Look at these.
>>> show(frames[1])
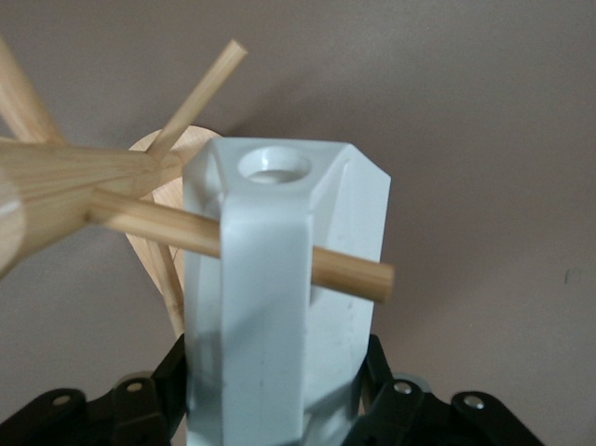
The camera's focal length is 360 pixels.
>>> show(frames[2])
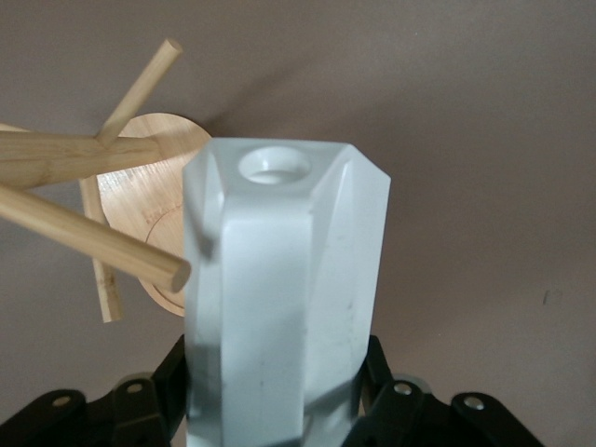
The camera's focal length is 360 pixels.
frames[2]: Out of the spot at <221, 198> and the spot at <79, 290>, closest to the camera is the spot at <221, 198>.
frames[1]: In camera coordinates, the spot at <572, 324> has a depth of 48.0 cm.
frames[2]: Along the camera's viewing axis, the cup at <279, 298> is 9.3 cm out.
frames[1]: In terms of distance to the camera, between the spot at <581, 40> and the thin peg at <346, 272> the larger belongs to the spot at <581, 40>.
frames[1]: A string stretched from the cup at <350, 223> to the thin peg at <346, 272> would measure 3.7 cm.
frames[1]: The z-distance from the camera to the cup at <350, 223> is 12.0 cm.
